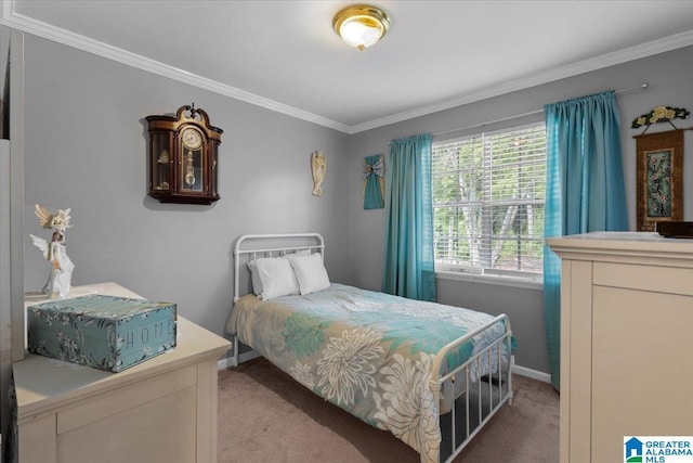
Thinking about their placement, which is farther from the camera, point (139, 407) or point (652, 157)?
point (652, 157)

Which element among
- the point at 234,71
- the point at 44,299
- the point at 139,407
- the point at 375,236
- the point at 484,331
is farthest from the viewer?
the point at 375,236

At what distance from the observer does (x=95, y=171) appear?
235 centimetres

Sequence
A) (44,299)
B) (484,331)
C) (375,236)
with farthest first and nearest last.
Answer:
(375,236)
(484,331)
(44,299)

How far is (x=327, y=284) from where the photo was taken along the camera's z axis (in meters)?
3.41

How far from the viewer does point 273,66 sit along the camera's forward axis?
2.64m

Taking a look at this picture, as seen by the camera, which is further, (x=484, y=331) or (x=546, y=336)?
(x=546, y=336)

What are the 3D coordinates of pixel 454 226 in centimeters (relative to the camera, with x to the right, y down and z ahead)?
(112, -6, 343)

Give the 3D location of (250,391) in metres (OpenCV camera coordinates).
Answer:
(-0.77, 1.29, 2.65)

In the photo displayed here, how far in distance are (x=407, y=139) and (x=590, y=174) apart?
1.75 meters

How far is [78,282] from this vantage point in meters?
2.27

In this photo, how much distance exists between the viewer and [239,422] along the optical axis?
224 centimetres

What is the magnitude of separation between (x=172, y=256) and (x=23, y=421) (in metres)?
2.17

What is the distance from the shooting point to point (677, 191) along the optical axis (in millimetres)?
2223

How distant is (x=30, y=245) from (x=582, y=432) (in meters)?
2.90

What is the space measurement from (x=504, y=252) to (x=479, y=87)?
1.54 metres

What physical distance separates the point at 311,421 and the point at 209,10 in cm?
270

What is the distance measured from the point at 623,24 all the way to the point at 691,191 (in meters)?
1.18

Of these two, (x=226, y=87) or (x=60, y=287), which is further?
(x=226, y=87)

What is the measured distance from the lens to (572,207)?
260 centimetres

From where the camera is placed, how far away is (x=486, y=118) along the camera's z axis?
313 cm

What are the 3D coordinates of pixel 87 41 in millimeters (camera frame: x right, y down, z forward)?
(-1791, -1309, 2273)

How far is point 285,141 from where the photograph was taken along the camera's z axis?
356 centimetres
